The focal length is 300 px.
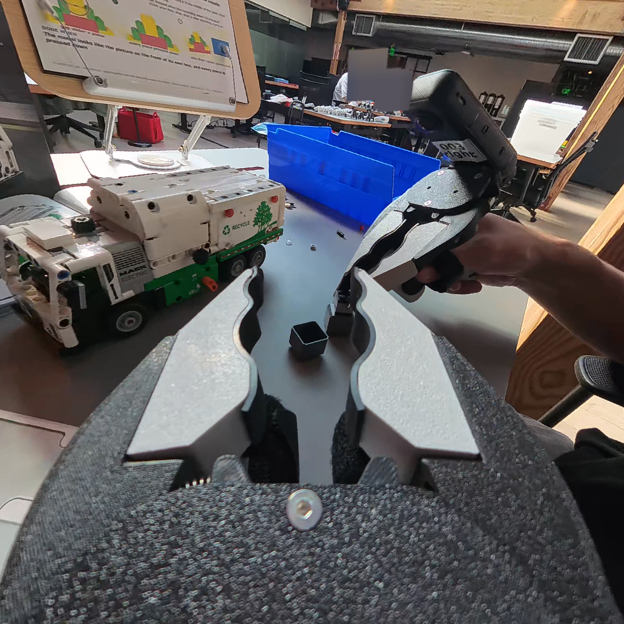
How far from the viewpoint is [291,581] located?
4.3 cm

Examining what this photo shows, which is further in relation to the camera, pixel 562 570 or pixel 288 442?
pixel 288 442

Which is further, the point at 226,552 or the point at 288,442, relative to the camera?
the point at 288,442

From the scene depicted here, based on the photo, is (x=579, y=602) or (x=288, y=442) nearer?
(x=579, y=602)

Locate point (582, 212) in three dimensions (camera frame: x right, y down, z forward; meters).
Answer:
(4.028, -1.504, 4.423)

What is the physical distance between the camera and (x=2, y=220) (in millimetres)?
300

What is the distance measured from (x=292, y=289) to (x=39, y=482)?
9.16 inches

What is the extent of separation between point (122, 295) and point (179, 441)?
179mm

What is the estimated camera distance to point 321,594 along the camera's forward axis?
0.042 meters

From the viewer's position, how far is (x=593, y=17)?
4604 mm

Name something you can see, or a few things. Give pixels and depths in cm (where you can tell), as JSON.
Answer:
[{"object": "blue bin", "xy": [346, 180], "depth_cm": 49.6}, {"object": "instruction board", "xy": [128, 20], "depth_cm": 39.4}, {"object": "open box", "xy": [308, 339]}]

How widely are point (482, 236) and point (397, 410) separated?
0.248 metres

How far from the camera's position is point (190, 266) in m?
0.245

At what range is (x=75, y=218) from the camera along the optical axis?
191 mm

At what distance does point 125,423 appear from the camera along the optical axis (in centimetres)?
6.8

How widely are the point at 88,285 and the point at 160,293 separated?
0.053 metres

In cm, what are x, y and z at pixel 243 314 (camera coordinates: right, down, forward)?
(-2.4, 0.1, 10.2)

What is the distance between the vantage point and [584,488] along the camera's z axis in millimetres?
285
